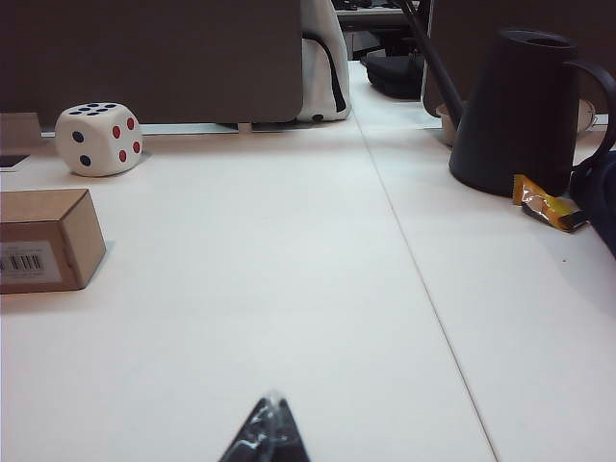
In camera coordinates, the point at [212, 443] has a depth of 24.9 cm.
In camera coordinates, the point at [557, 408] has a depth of 26.7 cm.
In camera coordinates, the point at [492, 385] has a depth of 28.2 cm.
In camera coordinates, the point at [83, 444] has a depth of 25.0 cm.
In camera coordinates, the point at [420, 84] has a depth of 94.2 cm.
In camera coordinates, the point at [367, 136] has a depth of 73.8 cm.
